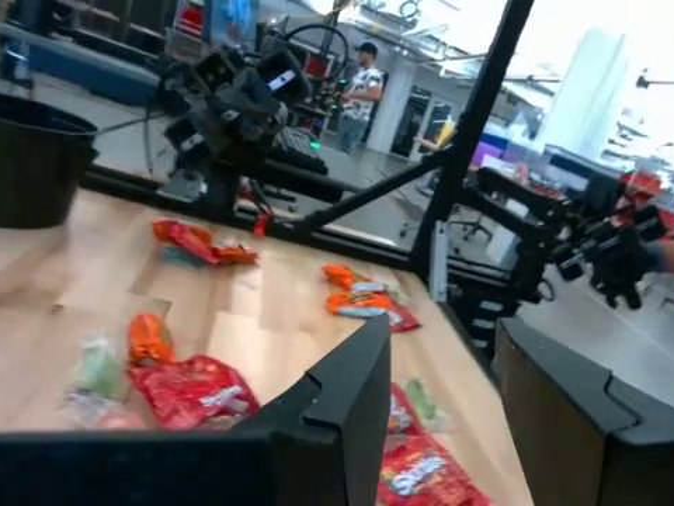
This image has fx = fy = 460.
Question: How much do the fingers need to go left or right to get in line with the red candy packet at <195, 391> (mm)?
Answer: Left: 161 millimetres

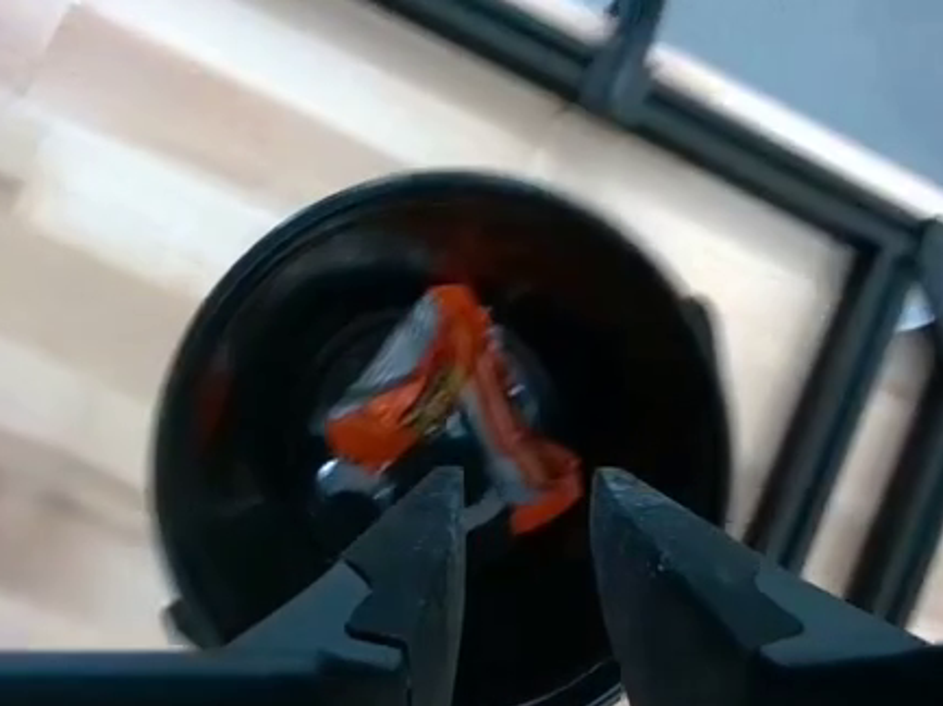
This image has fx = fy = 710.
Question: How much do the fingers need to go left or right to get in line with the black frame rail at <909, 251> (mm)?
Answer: Right: 173 millimetres

